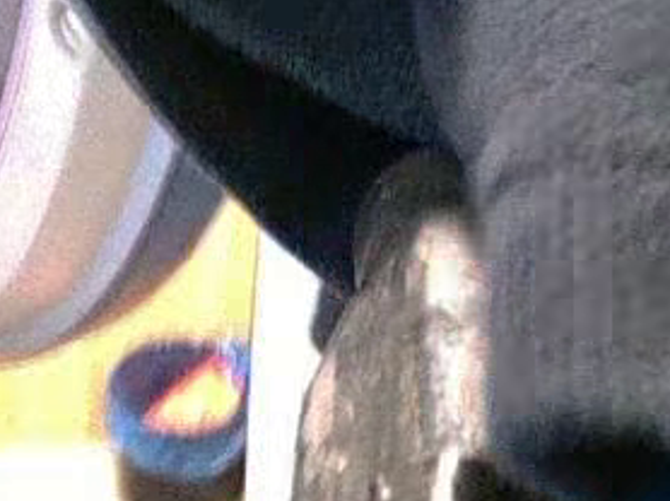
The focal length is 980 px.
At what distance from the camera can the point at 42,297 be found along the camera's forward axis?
9.99 inches

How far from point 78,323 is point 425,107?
206 mm

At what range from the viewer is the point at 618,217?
48 millimetres

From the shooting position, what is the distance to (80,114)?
0.203 metres

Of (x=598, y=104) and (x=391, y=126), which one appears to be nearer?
(x=598, y=104)

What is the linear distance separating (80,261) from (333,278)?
0.155 meters

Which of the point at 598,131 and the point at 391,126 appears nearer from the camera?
the point at 598,131

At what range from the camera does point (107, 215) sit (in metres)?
0.223

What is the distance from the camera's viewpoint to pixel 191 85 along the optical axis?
0.086 m

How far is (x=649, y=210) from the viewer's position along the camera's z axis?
4.7cm

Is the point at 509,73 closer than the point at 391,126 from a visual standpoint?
Yes

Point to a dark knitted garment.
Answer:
[651,198]

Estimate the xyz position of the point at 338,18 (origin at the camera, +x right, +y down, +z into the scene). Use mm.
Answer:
(0, -17, 72)

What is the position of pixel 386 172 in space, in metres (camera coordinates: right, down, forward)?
(0.005, -0.007, 0.084)

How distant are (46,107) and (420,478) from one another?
17.4 cm

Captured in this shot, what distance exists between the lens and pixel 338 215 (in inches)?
3.58

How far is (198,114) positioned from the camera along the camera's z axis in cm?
8.7
